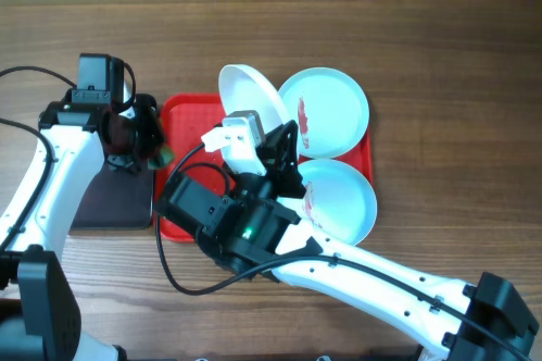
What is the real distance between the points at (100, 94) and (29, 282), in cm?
29.6
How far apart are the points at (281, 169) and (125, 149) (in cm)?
25.4
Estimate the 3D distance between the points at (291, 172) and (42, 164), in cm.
29.5
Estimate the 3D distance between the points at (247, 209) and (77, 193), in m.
0.184
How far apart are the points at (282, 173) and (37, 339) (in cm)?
31.2
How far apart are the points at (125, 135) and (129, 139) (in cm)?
1.6
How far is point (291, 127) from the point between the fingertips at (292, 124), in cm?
1.3
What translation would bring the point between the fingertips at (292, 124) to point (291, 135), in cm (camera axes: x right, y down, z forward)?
-0.2, 1.6, -0.8
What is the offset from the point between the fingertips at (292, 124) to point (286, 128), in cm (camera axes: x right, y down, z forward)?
-1.0, 0.9, -2.2
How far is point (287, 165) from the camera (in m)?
0.590
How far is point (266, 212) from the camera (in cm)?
51.1
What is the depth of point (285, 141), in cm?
66.9
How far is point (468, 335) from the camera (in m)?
0.465
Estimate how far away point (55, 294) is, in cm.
43.8
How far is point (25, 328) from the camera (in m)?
0.448
